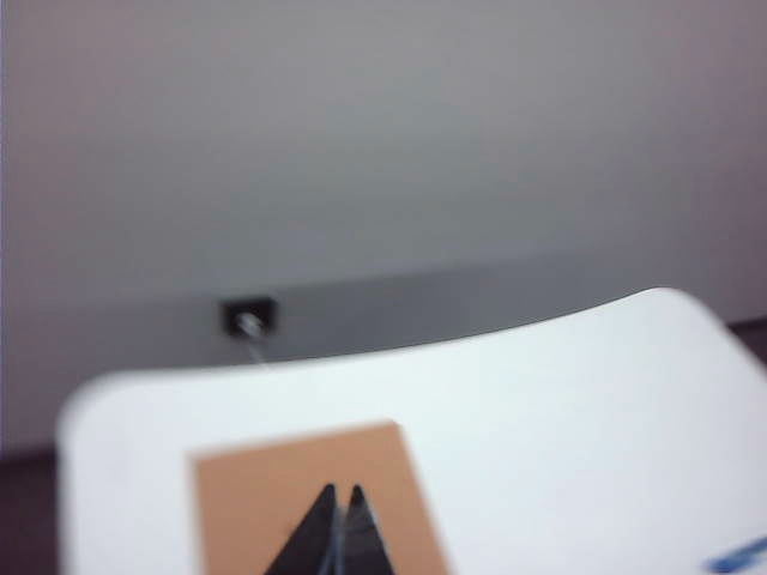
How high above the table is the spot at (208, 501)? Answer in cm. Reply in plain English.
Its height is 0.0 cm.

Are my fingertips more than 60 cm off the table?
No

